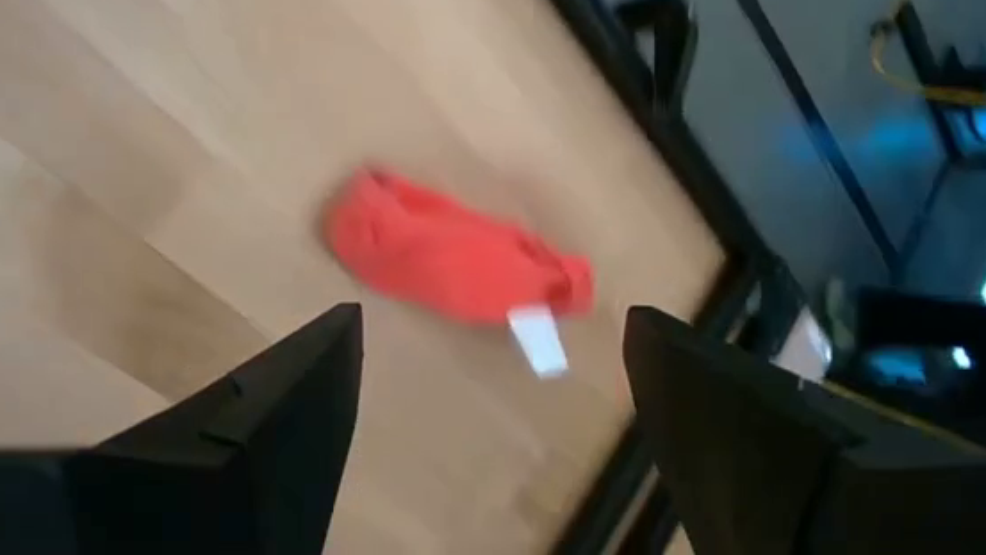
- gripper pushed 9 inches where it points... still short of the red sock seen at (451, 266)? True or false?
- False.
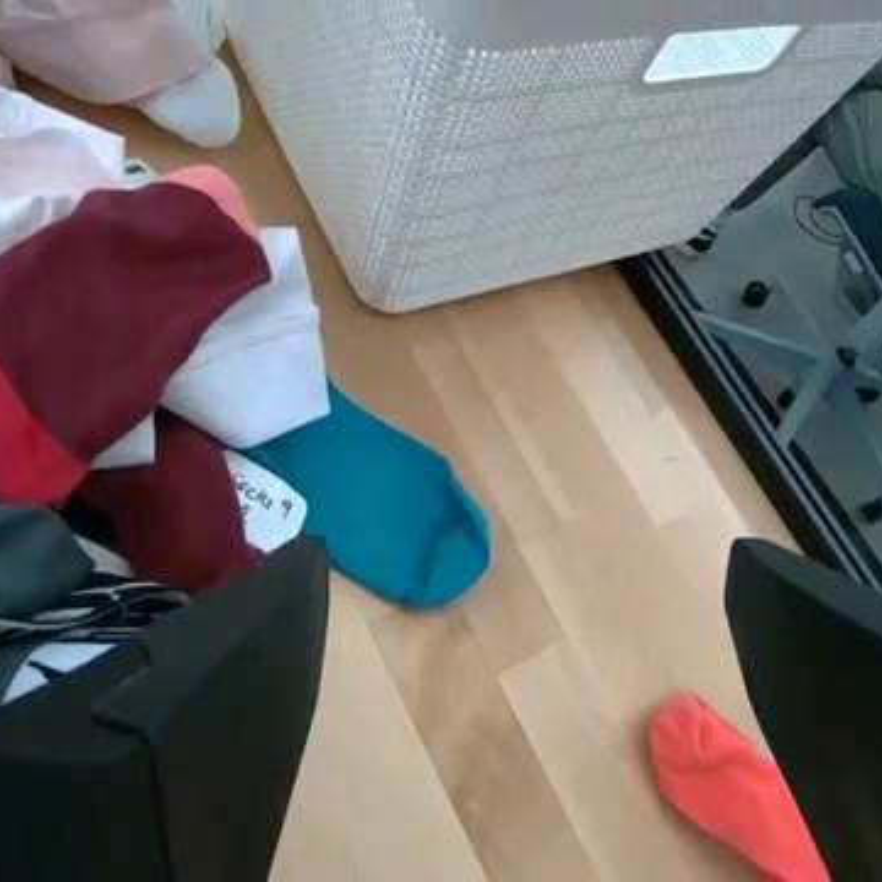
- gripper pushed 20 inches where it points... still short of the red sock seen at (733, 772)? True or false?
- False.
